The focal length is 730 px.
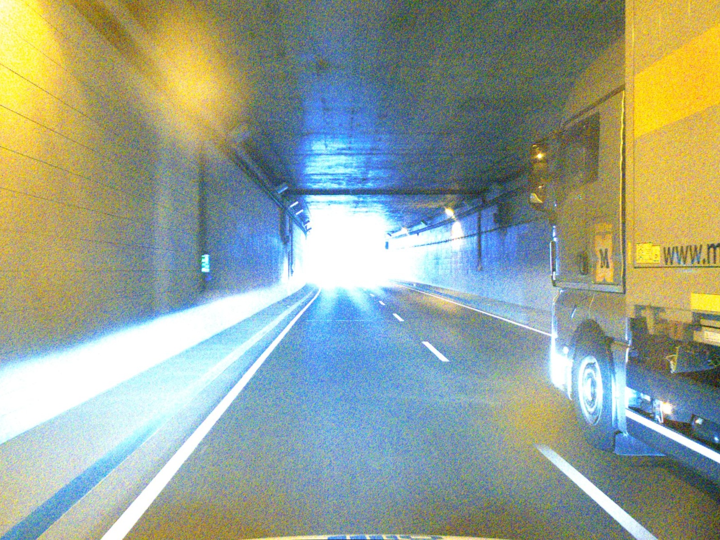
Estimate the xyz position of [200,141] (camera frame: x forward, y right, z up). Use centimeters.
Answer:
(1338, -295, 227)

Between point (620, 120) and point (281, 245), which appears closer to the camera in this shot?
point (620, 120)

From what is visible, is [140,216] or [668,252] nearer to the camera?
[668,252]

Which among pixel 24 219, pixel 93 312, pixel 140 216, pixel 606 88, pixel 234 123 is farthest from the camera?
pixel 234 123

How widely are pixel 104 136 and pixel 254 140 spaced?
9587 millimetres

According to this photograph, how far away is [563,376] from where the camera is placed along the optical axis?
7.61 meters

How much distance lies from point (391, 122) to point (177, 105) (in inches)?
255

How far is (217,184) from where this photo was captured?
1514 cm

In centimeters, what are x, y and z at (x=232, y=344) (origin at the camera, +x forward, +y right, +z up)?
(1308, -230, -129)

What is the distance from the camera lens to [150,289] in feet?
31.9

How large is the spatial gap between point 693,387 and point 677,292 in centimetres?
59

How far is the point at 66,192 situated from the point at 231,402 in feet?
9.56

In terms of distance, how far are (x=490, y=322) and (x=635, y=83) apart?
14.9 metres

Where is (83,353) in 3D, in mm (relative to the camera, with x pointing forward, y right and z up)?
(7155, -2746, -793)

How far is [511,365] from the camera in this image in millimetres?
11647

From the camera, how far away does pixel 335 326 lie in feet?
62.5

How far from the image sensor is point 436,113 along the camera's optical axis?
615 inches

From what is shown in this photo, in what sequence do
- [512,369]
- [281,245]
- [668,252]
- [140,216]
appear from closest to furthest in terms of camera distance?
1. [668,252]
2. [140,216]
3. [512,369]
4. [281,245]

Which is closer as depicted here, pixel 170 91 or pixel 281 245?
pixel 170 91

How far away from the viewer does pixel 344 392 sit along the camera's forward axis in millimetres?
9083

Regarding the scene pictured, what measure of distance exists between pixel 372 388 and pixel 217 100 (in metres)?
6.31

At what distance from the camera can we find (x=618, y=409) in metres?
5.93

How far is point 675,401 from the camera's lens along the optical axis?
494 centimetres
